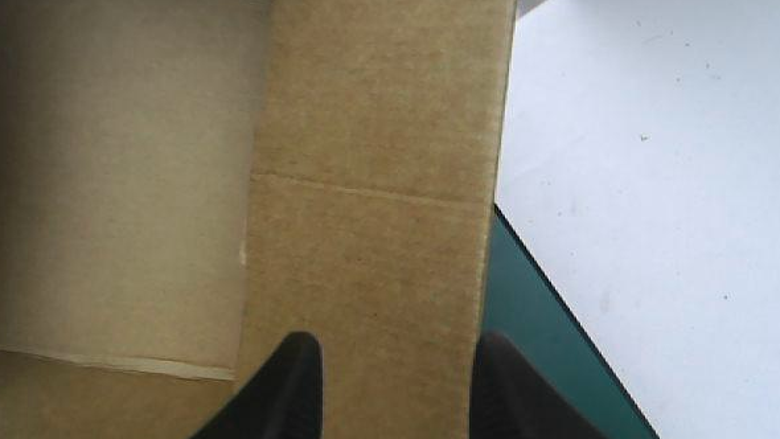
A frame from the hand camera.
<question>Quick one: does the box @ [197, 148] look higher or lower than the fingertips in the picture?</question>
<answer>higher</answer>
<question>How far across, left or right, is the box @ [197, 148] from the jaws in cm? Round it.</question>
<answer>left: 7</answer>
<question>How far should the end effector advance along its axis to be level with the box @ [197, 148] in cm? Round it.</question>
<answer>14</answer>
